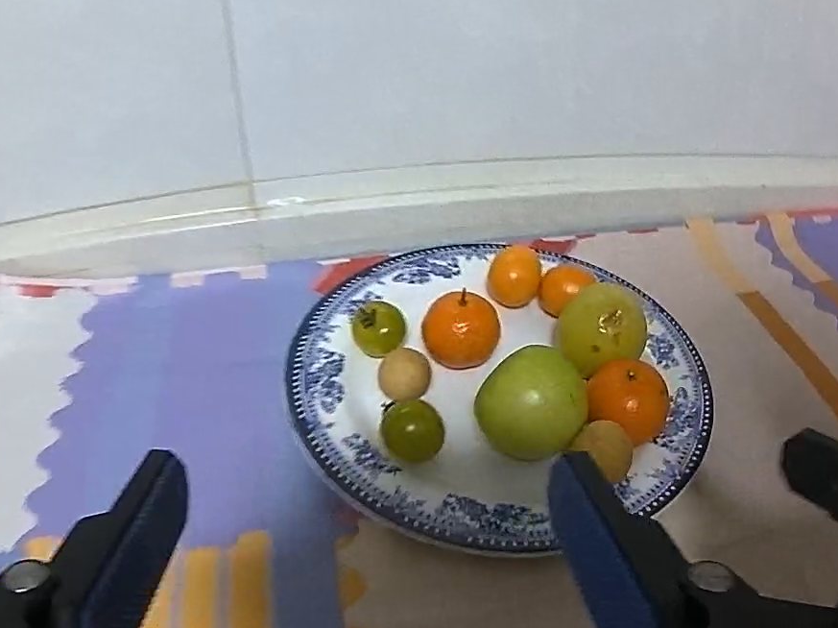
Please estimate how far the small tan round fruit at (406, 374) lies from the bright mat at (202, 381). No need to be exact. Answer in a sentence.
The small tan round fruit at (406, 374) and the bright mat at (202, 381) sit about 0.11 meters from each other.
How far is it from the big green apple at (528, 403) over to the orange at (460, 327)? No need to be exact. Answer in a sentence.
In the real scene, the big green apple at (528, 403) and the orange at (460, 327) are separated by 0.07 meters, point to point.
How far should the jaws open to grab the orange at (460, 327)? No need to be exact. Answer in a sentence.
The true width of the orange at (460, 327) is 0.04 meters.
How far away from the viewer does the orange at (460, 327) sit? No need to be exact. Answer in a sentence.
By my estimate, the orange at (460, 327) is 0.29 meters from the camera.
